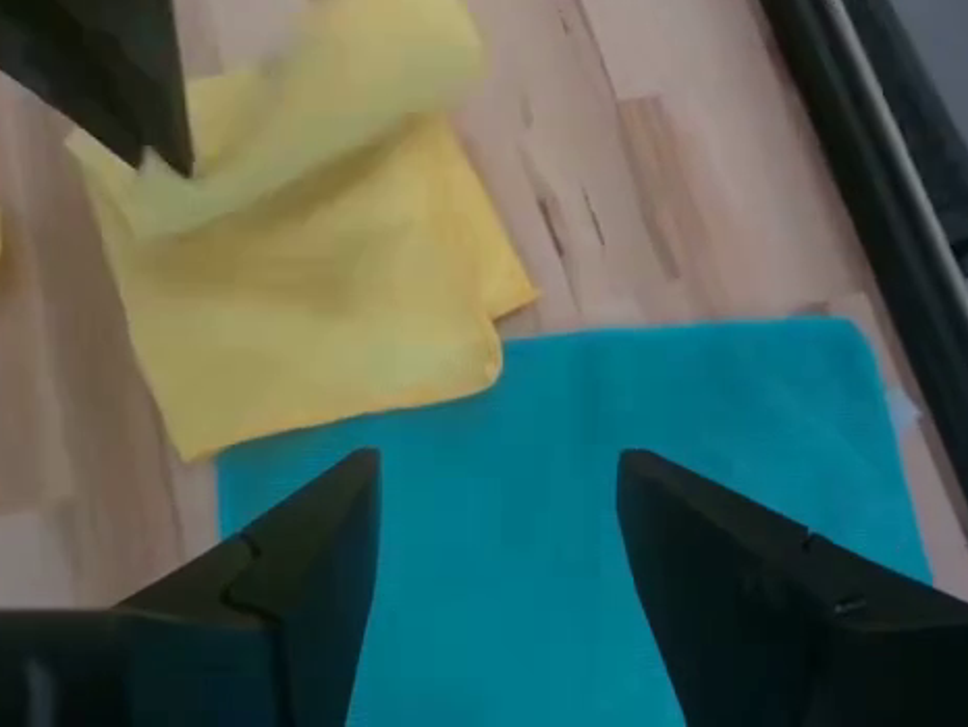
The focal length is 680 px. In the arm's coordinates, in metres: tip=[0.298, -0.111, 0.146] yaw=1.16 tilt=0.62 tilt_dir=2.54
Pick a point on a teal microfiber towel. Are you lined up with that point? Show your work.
Teal microfiber towel: at (509, 642)
Spot straight below the gripper: (409, 505)
Gap right in the image ~ 0.039 m
Gap up in the image ~ -0.050 m
Image right, in the arm's axes = (cos(yaw), sin(yaw)) = (cos(1.16), sin(1.16)) = (0.399, 0.917)
Image up, in the arm's axes = (-sin(yaw), cos(yaw)) = (-0.917, 0.399)
Move = gap right * image right + gap up * image up = 0.039 * (0.399, 0.917) + (-0.050) * (-0.917, 0.399) = (0.061, 0.016) m
Target = tip + move = (0.298, -0.111) + (0.061, 0.016) = (0.359, -0.095) m
Length of the move = sqrt(0.061**2 + 0.016**2) = 0.063 m
Lined up (within 0.02 m)? 0.063 >= 0.02, so no
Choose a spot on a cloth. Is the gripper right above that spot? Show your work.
Cloth: at (312, 310)
Spot straight below the gripper: (409, 505)
Gap right in the image ~ -0.040 m
Gap up in the image ~ 0.077 m
Image right, in the arm's axes = (cos(yaw), sin(yaw)) = (cos(1.16), sin(1.16)) = (0.399, 0.917)
Image up, in the arm's axes = (-sin(yaw), cos(yaw)) = (-0.917, 0.399)
Move = gap right * image right + gap up * image up = -0.040 * (0.399, 0.917) + 0.077 * (-0.917, 0.399) = (-0.087, -0.006) m
Target = tip + move = (0.298, -0.111) + (-0.087, -0.006) = (0.211, -0.117) m
Length of the move = sqrt((-0.087)**2 + (-0.006)**2) = 0.087 m
Lined up (within 0.02 m)? 0.087 >= 0.02, so no
